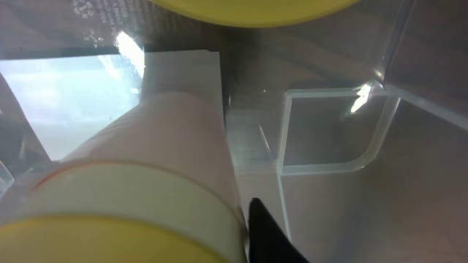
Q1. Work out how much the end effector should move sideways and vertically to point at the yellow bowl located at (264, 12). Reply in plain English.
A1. Just 0.009 metres right and 0.074 metres up.

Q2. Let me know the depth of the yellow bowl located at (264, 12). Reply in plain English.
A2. I'd estimate 0.064 metres.

